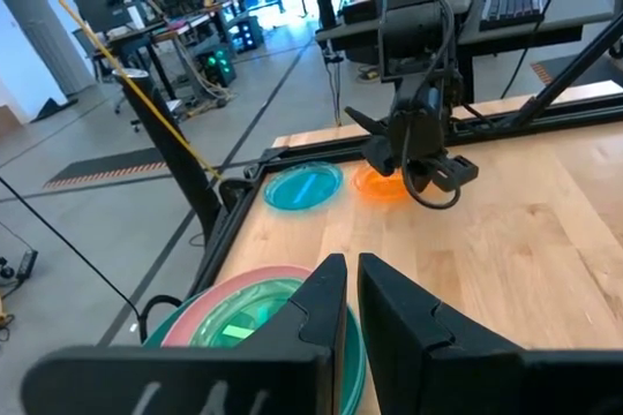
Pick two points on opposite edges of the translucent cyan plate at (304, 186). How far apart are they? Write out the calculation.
Actual span ≈ 15.9 cm
Opposite edges: (264, 197), (342, 176)
Span in the image = √((342 − 264)² + (197 − 176)²) = 81 px
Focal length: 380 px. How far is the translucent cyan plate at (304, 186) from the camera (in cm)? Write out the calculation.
Distance from the camera = focal length × actual span ÷ span in the image = 380 × 15.9 ÷ 81 = 74.6 cm
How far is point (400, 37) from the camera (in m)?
0.43
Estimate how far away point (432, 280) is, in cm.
47.5
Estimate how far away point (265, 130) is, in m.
3.72
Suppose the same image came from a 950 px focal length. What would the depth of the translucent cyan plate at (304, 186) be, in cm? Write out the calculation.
Distance from the camera = focal length × actual span ÷ span in the image = 950 × 15.9 ÷ 81 = 186.5 cm
